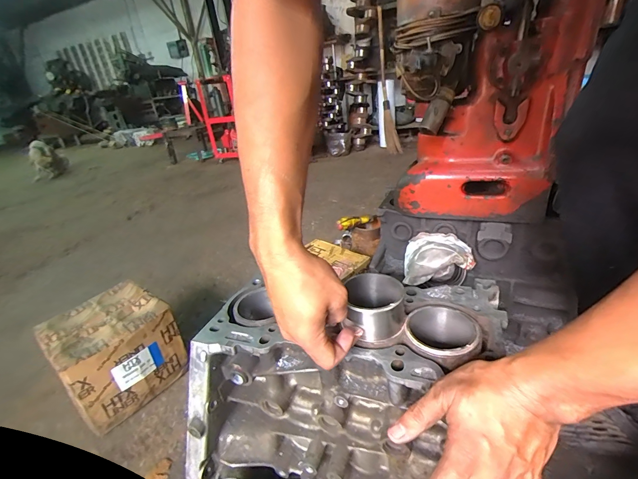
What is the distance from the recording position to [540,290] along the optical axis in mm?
650

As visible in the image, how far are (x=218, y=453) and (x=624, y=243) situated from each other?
1.769ft

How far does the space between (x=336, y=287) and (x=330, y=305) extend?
0.018 meters

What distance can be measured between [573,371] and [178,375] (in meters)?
0.721

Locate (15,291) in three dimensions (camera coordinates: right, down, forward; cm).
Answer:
(-114.0, 19.6, 118.6)

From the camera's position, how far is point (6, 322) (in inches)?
39.25

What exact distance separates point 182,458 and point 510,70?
2.797ft

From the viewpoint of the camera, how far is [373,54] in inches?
94.37

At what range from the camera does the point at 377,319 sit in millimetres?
370

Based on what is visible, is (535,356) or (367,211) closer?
(535,356)

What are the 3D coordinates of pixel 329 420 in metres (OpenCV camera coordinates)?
(0.013, 0.226, 0.393)

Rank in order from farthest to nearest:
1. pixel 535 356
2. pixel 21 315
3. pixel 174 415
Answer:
pixel 21 315 → pixel 174 415 → pixel 535 356

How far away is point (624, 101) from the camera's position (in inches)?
11.68

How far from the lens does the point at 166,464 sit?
537 mm

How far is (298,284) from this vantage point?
290 millimetres

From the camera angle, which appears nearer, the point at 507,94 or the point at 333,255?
the point at 507,94

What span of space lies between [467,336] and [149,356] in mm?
596

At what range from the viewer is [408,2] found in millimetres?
557

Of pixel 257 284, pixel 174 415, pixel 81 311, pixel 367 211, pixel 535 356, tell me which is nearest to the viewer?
pixel 535 356

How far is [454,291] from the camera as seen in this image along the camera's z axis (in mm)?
438

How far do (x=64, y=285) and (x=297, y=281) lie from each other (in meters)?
1.248

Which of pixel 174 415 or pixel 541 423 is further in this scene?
pixel 174 415

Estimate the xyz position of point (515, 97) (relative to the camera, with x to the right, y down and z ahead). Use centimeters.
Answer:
(33.6, -24.2, 53.9)
